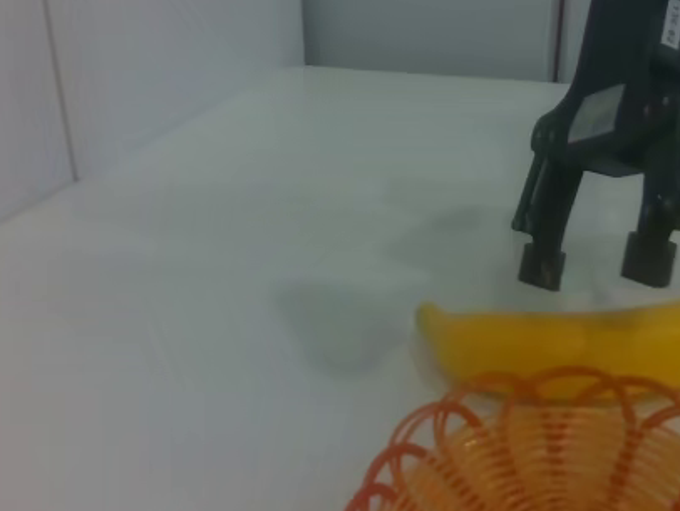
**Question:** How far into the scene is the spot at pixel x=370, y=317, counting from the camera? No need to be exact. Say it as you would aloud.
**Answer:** twenty inches

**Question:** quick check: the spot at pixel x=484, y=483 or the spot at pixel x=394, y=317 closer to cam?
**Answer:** the spot at pixel x=484, y=483

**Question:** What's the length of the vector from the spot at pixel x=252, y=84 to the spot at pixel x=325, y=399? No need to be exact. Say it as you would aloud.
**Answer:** twenty-one inches

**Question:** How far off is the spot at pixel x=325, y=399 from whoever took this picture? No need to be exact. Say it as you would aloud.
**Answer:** eighteen inches

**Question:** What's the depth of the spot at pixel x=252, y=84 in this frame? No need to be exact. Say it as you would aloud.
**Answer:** thirty-six inches

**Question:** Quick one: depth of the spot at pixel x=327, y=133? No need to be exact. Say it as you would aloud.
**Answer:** thirty-one inches

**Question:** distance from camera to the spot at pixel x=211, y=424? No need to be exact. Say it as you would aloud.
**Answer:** seventeen inches

